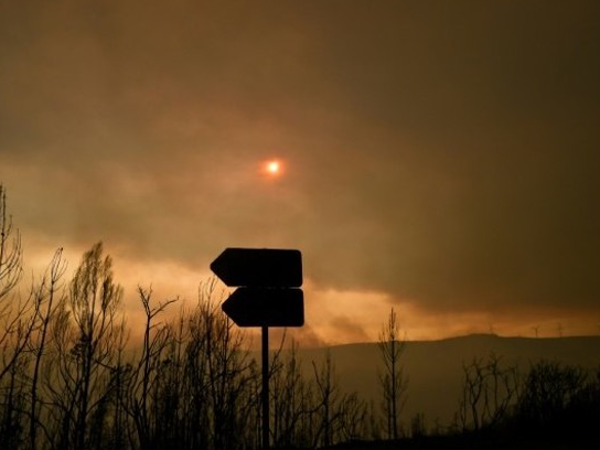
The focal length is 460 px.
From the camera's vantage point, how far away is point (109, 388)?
4071 millimetres

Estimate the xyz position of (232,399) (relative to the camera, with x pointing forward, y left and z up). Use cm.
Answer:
(475, 72, -182)

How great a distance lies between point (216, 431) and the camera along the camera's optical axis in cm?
563

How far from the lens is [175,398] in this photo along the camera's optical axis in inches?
215

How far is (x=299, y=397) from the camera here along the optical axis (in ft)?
111

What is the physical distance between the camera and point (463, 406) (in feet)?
119

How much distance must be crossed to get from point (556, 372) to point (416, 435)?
119 feet

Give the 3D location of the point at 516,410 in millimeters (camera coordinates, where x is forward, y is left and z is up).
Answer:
(27638, -12020, -10477)

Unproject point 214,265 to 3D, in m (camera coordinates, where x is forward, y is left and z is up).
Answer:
(4.69, 0.89, -0.42)

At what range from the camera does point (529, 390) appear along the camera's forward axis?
3266 cm

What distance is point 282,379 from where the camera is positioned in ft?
100

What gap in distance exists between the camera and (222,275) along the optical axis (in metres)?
4.61

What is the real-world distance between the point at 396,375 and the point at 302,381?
22.0 feet

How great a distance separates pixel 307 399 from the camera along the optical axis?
32156mm
